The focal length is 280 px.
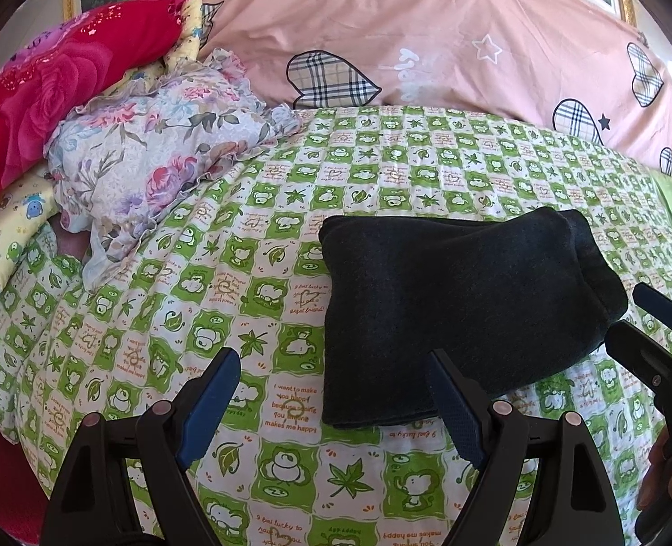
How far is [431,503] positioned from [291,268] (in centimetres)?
22.2

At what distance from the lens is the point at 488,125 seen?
1.261 feet

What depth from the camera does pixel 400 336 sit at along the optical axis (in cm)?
14.8

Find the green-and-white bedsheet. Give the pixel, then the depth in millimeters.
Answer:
(257, 316), 223 millimeters

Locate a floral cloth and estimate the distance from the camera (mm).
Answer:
(158,155), 301 mm

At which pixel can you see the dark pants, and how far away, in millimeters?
[462,307], 151 millimeters

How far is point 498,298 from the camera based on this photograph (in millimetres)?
150

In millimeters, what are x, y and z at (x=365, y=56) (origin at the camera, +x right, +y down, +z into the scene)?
(55, -387, 377)

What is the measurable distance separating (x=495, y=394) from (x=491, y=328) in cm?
3.9

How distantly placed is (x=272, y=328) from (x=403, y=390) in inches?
4.80

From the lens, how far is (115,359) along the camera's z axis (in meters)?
0.18

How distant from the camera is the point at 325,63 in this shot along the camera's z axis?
40.5 cm

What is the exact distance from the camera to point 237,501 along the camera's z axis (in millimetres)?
118

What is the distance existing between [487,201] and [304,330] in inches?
10.42

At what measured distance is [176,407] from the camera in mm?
69

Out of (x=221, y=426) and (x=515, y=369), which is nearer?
(x=515, y=369)

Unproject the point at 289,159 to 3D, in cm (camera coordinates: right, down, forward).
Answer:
(-6.5, -16.2, 36.8)

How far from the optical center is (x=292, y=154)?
37.7cm

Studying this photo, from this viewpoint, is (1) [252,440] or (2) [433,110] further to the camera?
(2) [433,110]

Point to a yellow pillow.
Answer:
[11,226]

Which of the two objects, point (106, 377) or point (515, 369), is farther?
point (106, 377)

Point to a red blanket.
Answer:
[60, 88]
